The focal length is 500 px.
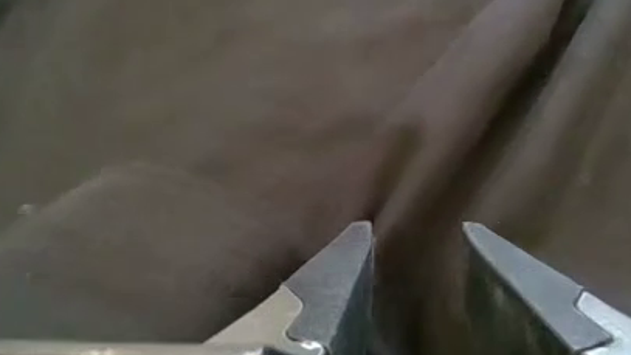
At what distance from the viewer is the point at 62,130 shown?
0.630 ft

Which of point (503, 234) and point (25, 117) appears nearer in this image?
point (503, 234)

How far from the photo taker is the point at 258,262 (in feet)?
0.488

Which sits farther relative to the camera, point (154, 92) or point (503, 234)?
point (154, 92)

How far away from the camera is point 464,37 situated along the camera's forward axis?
16.8cm

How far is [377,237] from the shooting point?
0.463 feet

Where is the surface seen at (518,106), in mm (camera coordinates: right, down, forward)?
(66, -23, 158)

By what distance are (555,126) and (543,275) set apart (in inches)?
3.43

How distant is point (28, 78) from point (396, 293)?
0.169 meters

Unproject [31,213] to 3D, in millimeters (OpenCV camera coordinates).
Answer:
(-95, 12, 175)

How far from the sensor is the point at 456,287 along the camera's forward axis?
0.132 m

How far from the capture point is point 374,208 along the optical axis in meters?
0.148

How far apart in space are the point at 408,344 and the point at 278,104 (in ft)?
0.295

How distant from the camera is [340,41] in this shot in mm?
181

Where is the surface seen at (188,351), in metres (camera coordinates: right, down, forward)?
(-0.009, 0.012, 0.037)

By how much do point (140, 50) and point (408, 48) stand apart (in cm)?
10.6

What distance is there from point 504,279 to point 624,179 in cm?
9.1

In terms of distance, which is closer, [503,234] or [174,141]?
[503,234]

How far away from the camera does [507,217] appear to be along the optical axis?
0.139 metres

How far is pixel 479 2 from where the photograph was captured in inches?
7.03
